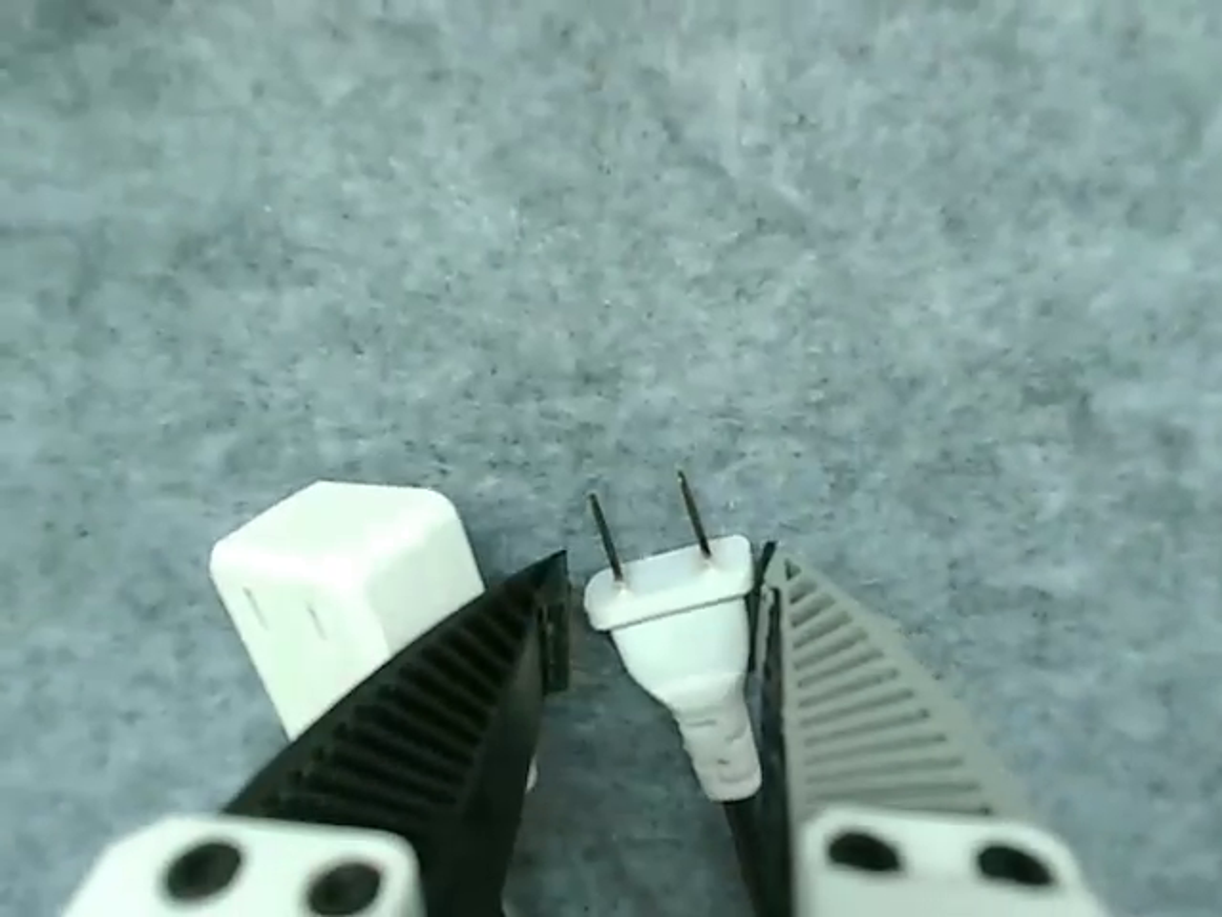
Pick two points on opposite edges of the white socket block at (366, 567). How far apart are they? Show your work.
Real span ≈ 3.3 cm
Opposite edges: (246, 646), (456, 510)
Span in the image = sqrt((456 - 246)^2 + (646 - 510)^2) = 250 px
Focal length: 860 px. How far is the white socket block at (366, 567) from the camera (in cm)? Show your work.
Depth = focal length * real span / span in the image = 860 * 3.3 / 250 = 11.4 cm
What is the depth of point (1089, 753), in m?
0.140
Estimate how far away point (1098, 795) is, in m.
0.142
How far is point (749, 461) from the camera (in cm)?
12.4
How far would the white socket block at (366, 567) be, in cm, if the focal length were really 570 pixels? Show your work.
Depth = focal length * real span / span in the image = 570 * 3.3 / 250 = 7.5 cm
